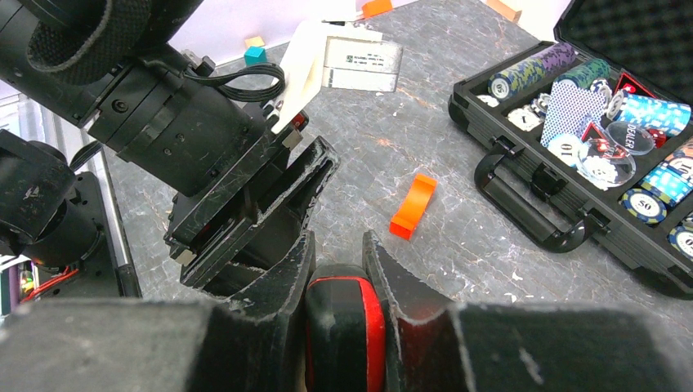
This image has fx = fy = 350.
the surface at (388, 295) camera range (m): 0.08
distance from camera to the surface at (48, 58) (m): 0.13
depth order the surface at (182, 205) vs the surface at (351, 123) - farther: surface at (351, 123)
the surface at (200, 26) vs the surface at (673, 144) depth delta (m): 0.18
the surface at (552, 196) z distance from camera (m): 0.40
